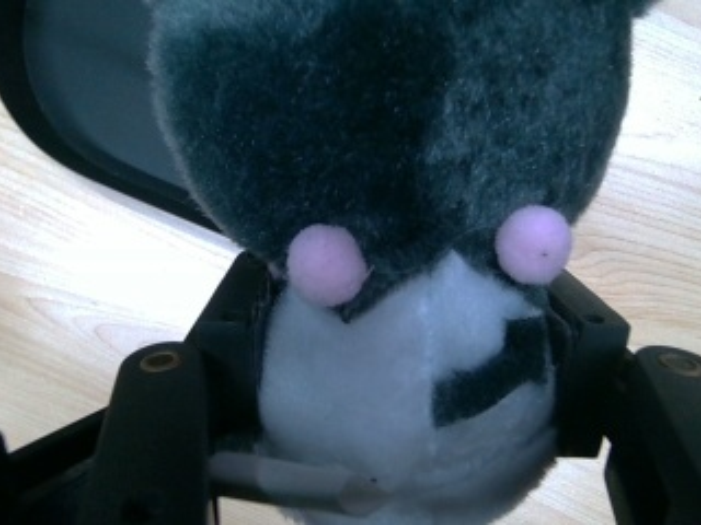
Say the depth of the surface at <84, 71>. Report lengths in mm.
about 268 mm
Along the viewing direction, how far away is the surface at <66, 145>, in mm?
about 275 mm
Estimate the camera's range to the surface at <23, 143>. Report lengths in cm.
about 27.8 cm
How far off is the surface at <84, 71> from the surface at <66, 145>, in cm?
about 4.4 cm
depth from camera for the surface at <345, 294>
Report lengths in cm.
about 6.8 cm
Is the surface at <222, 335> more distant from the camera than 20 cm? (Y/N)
N
